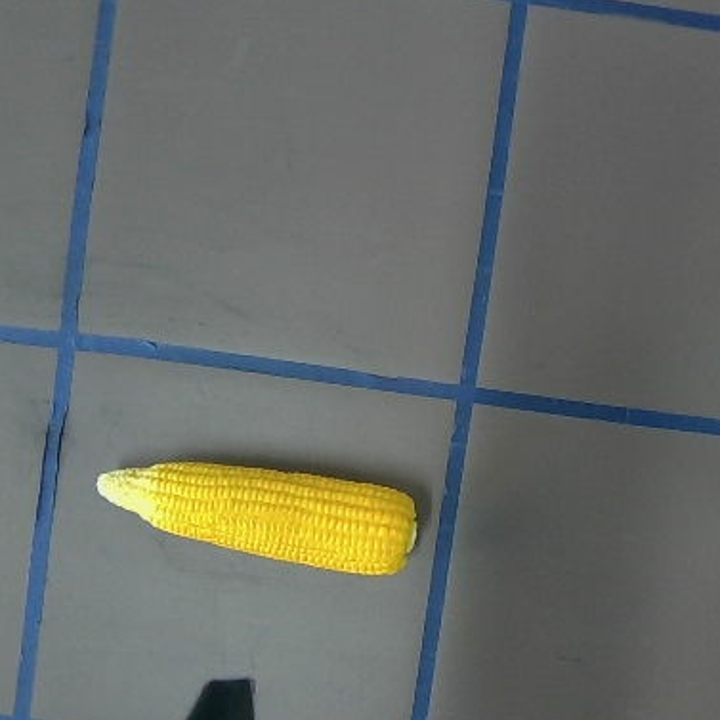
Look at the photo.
Okay, and how long is the corn at (314, 520)? Give it in centimetres.

18.7 cm

The corn at (314, 520) width? Give it in centimetres.

4.8 cm

